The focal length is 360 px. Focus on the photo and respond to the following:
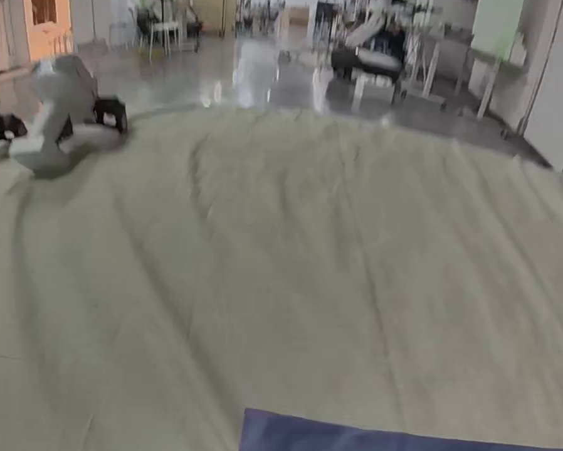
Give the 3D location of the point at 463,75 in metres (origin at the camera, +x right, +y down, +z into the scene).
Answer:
(2.374, -2.122, 4.218)

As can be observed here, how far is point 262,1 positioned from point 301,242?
254.45 inches

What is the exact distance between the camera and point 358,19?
344.5 cm

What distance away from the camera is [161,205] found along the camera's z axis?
0.375m

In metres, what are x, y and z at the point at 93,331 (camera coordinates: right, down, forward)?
(-0.138, 0.071, 0.228)

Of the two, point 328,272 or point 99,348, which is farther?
point 328,272

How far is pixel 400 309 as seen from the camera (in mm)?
276

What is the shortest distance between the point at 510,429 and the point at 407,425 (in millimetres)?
84

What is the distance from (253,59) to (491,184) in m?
4.432

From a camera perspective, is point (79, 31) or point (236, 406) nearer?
point (236, 406)

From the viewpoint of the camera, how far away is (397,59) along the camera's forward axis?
3.399 m

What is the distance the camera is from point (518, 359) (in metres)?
0.241

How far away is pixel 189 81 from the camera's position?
332.6cm

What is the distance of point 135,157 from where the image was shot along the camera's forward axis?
48.5 centimetres

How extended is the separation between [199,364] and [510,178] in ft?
2.125

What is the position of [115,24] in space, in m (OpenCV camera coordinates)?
(-2.666, -3.549, 5.109)

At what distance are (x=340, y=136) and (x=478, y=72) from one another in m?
4.475

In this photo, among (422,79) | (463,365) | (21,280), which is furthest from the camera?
(422,79)

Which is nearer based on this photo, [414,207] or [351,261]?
[351,261]

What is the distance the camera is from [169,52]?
185.53 inches

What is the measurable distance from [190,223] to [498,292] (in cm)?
31.4

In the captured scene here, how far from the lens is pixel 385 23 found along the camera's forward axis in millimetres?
3265

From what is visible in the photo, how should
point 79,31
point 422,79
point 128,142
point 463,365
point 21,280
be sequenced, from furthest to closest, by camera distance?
point 79,31 > point 422,79 > point 128,142 > point 21,280 > point 463,365
